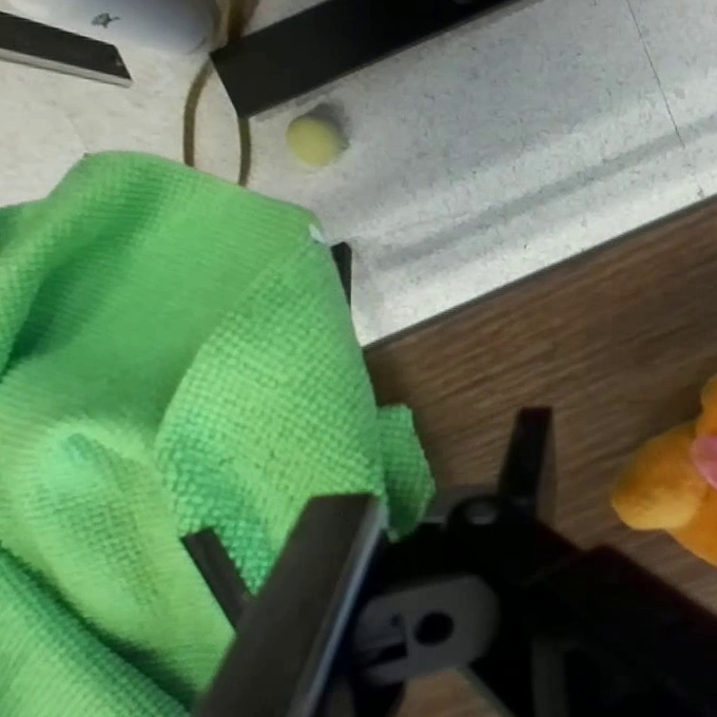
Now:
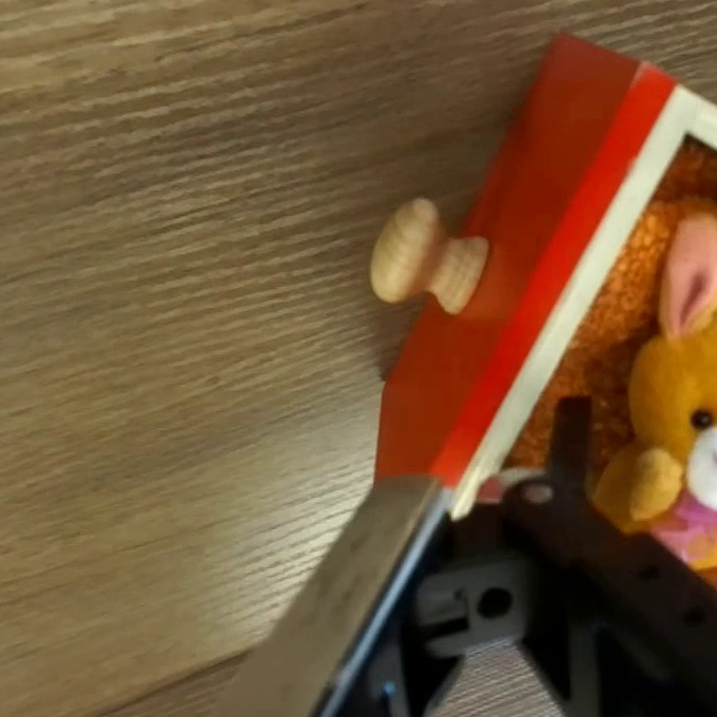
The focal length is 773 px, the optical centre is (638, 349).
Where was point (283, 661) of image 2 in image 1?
on the gripper
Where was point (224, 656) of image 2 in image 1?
out of view
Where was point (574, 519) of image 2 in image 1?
on the gripper
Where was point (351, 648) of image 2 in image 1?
on the gripper
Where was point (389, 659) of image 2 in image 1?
on the gripper
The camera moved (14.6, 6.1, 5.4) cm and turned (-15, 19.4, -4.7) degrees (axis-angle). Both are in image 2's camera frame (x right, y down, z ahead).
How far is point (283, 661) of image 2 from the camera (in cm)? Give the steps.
Same point in image 1: it moves with the camera, so can't triangulate
Depth ≈ 8.3 cm
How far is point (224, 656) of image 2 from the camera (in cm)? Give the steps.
Same point in image 1: out of view, so can't triangulate
Depth ≈ 27.2 cm
